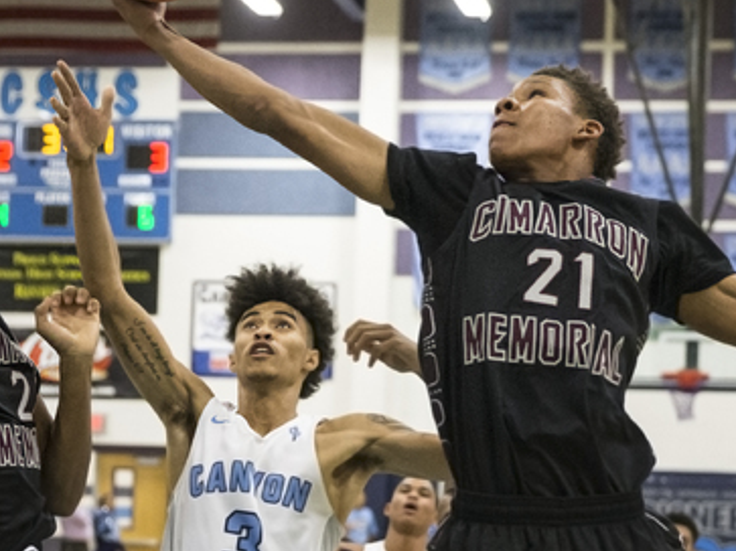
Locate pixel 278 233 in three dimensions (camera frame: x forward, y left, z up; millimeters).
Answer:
(15677, 999, 468)

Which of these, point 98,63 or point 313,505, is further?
point 98,63

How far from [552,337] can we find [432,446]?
1398 mm

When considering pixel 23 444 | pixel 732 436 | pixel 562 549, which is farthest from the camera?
pixel 732 436

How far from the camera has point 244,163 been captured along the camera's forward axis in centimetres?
1576

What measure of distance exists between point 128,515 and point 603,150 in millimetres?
12929

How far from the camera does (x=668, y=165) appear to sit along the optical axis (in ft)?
48.3

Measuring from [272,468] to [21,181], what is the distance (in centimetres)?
1186

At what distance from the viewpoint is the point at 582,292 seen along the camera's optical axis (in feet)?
10.3

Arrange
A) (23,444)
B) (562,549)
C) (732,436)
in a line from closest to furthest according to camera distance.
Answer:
(562,549) → (23,444) → (732,436)

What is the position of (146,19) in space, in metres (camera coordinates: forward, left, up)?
(3.38, 0.53, 0.62)

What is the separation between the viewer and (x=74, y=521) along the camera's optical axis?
50.2ft

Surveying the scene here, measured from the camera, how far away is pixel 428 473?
4.45 meters

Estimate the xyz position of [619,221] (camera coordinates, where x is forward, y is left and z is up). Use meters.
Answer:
(3.25, -0.59, 0.13)

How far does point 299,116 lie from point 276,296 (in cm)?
201

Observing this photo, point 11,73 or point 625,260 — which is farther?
point 11,73

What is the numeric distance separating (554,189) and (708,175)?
11946 mm

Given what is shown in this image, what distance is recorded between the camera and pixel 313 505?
458 centimetres

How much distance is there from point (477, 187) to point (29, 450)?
5.96 feet

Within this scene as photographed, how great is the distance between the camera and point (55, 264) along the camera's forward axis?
16.1m

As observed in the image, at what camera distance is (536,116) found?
338 cm

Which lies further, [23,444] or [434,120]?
[434,120]

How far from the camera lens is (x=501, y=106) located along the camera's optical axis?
3393mm
